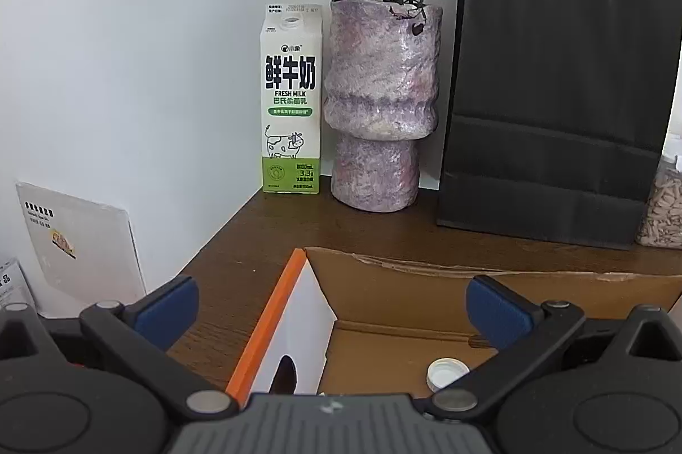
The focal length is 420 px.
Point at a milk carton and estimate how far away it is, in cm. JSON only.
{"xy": [291, 33], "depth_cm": 46.6}
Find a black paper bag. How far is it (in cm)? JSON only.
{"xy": [570, 41], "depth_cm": 37.7}
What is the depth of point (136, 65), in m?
0.65
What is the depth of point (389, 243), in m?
0.45
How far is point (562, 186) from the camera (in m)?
0.42
